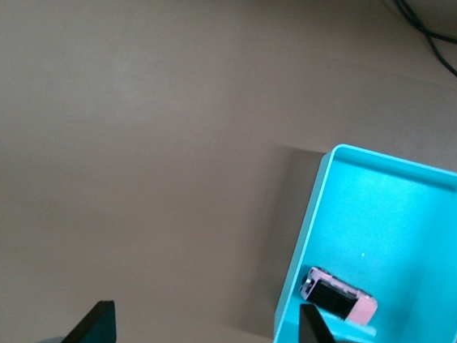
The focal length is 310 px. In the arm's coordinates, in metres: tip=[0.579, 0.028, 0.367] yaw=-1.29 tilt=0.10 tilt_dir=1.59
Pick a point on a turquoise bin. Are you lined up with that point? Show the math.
Turquoise bin: at (396, 226)
Going straight down, the gripper lands at: (242, 211)
Error right in the image ≈ 0.254 m
Error up in the image ≈ -0.026 m
Image right, in the arm's axes = (cos(yaw), sin(yaw)) = (cos(-1.29), sin(-1.29)) = (0.277, -0.961)
Image up, in the arm's axes = (-sin(yaw), cos(yaw)) = (0.961, 0.277)
Move = error right × image right + error up × image up = 0.254 × (0.277, -0.961) + (-0.026) × (0.961, 0.277) = (0.045, -0.251) m
Target = tip + move = (0.579, 0.028) + (0.045, -0.251) = (0.624, -0.223) m
Distance to move = √(0.045² + (-0.251)²) = 0.255 m
Lined up (within 0.02 m)? 0.255 ≥ 0.02, so no
